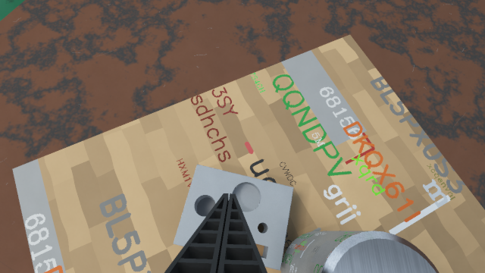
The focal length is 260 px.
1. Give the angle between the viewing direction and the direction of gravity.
roughly 20°
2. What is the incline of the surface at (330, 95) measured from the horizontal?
roughly 0°
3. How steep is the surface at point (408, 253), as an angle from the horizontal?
roughly 0°
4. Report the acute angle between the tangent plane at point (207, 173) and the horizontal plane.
roughly 0°
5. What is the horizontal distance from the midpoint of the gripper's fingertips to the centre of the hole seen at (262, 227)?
roughly 31mm
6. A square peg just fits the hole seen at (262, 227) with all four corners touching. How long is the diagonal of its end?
roughly 9mm
